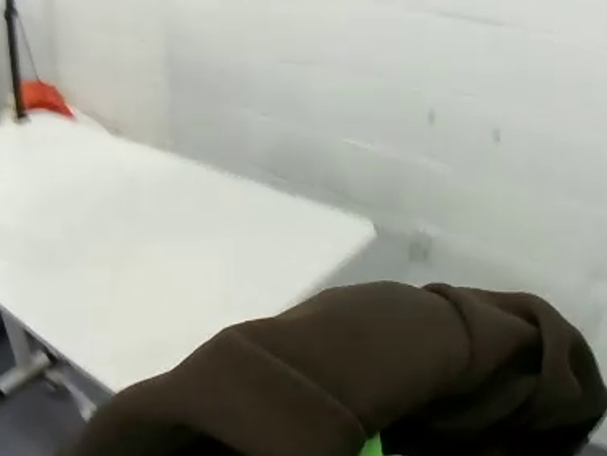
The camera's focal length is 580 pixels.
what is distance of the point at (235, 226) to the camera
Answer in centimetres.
About 109.0 centimetres.
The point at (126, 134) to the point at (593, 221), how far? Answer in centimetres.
About 170.6 centimetres, straight-line.
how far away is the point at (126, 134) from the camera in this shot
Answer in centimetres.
I'd say 220.8 centimetres.
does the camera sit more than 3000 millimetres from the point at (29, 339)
No.
